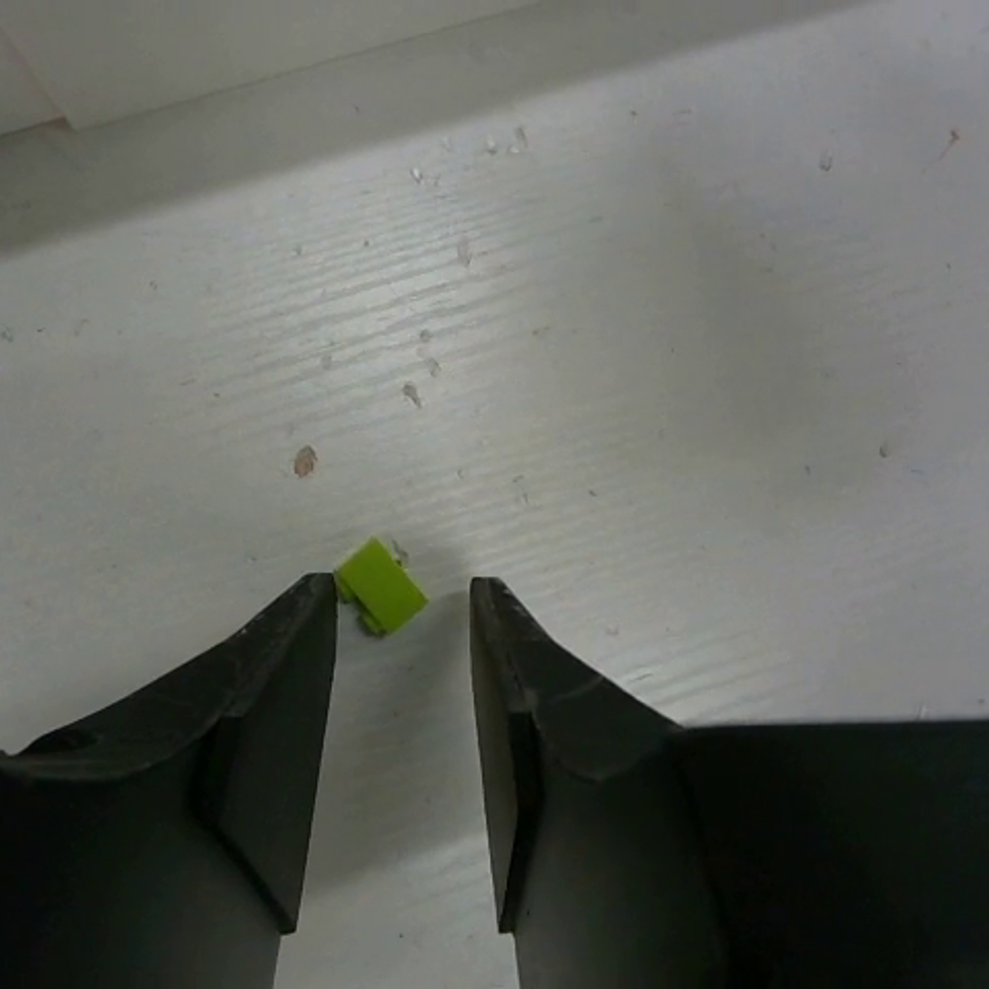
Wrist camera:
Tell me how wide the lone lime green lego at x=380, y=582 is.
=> 0.012 meters.
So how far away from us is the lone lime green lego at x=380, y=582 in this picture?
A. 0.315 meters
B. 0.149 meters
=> B
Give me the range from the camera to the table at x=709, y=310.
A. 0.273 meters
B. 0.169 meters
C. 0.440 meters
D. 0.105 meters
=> B
